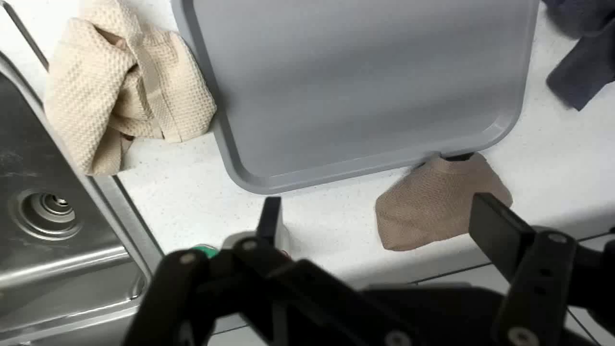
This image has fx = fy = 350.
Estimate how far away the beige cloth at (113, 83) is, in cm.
36.8
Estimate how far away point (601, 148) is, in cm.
56.2
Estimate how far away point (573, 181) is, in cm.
59.0
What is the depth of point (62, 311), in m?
0.609
